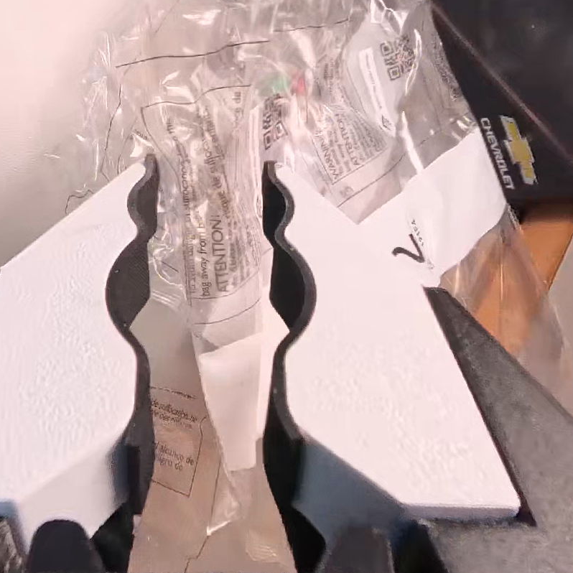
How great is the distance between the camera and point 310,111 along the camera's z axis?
208 mm

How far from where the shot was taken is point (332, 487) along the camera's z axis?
0.074 meters

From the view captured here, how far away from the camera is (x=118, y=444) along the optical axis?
69mm

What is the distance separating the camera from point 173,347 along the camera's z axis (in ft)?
0.669

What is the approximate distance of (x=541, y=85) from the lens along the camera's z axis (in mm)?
297

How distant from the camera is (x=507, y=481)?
0.072 m
